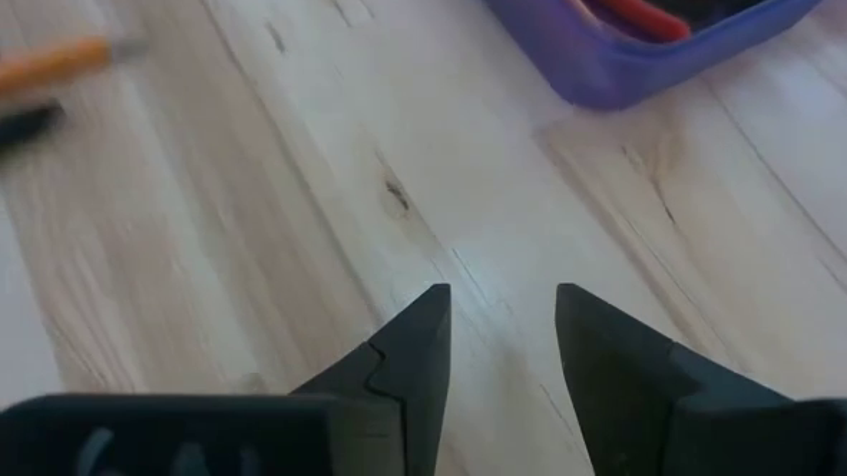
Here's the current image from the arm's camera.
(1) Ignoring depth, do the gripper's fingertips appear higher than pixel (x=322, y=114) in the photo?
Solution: no
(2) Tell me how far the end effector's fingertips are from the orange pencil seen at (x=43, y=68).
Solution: 6.6 in
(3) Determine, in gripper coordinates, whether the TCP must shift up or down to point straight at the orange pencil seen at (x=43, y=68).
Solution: up
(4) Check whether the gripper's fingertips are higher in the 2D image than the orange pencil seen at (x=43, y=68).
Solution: no
